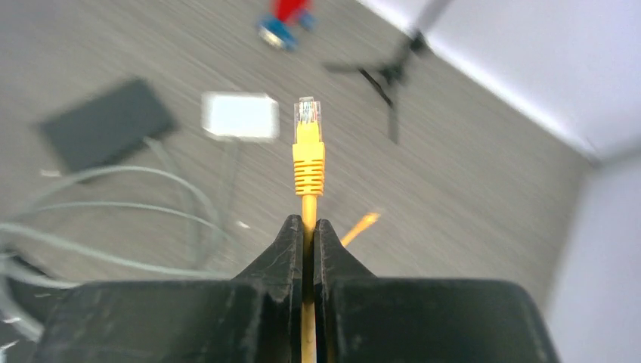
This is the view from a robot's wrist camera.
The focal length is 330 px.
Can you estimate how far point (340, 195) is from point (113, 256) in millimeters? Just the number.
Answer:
340
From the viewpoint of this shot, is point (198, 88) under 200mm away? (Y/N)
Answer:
N
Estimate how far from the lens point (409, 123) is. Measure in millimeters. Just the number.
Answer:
607
